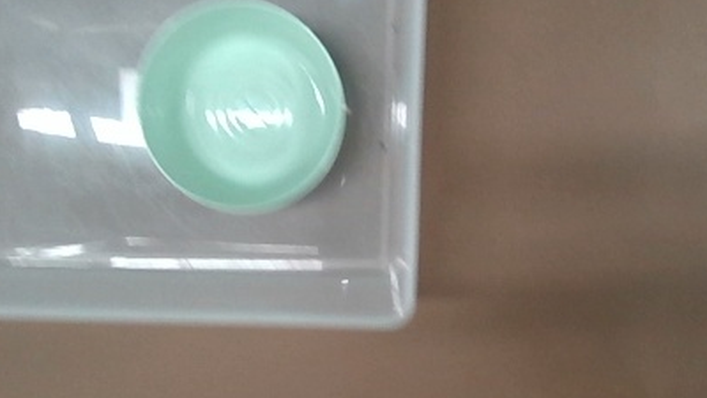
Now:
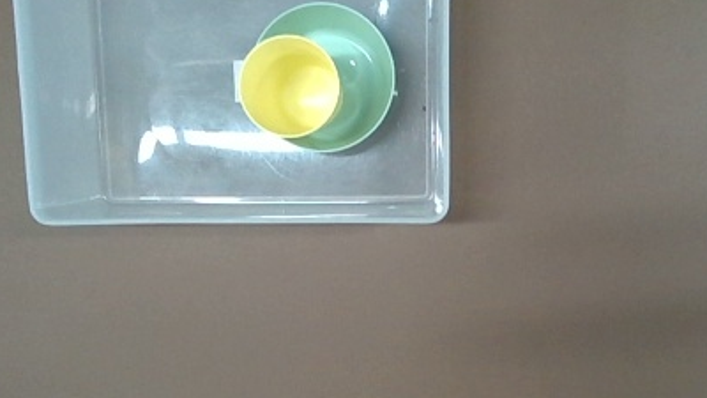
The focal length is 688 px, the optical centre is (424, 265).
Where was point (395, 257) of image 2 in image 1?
[338, 341]
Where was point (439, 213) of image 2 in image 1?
[398, 311]
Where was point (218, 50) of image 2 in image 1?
[98, 54]
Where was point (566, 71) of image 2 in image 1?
[574, 105]
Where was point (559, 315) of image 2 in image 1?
out of view
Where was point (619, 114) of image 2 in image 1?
[640, 164]
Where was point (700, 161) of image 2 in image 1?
out of view
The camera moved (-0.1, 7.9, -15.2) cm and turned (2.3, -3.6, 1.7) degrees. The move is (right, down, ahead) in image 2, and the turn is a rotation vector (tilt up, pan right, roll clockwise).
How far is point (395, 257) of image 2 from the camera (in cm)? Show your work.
Match in image 1: (338, 341)
Lens distortion: small
Corrected for the turn = (338, 341) rotated by (-2.3, 3.6, -1.7) degrees = (384, 370)
Parallax in y = 370 - 257 = 113 px
Pixels from centre = 370 - 265 = 105 px
Depth = (focal length × move down - pixels from centre × move ahead) / parallax = (688 × 7.9 - 105 × (-15.2)) / 113 = (5435.2 - (-1596)) / 113 = 7031.2 / 113 = 62.2 cm
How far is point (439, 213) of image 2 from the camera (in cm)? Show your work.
Match in image 1: (398, 311)
Lens distortion: small
Corrected for the turn = (398, 311) rotated by (-2.3, 3.6, -1.7) degrees = (443, 339)
Parallax in y = 339 - 213 = 126 px
Pixels from centre = 339 - 265 = 74 px
Depth = (focal length × move down - pixels from centre × move ahead) / parallax = (688 × 7.9 - 74 × (-15.2)) / 126 = (5435.2 - (-1124.8)) / 126 = 6560 / 126 = 52.1 cm
